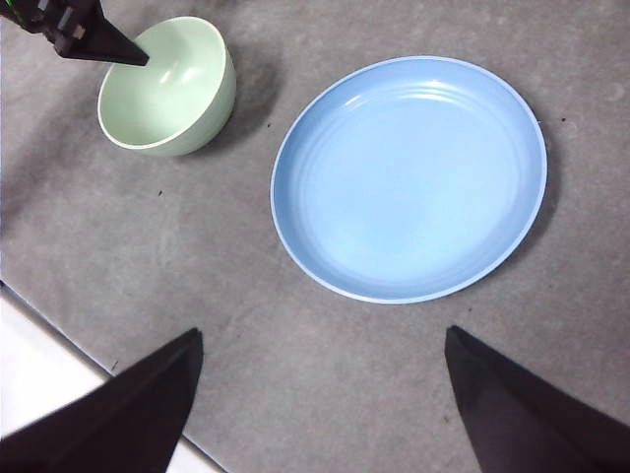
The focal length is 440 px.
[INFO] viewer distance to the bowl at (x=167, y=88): 45 centimeters
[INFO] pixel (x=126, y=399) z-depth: 8 centimeters
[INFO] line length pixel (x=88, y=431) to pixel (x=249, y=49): 44 centimeters
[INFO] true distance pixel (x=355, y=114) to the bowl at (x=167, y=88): 21 centimeters
